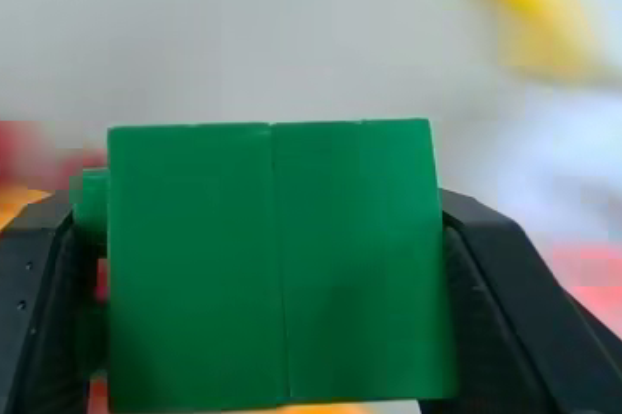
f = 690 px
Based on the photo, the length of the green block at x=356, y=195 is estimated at 3.3 cm.
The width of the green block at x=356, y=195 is 1.9 cm.
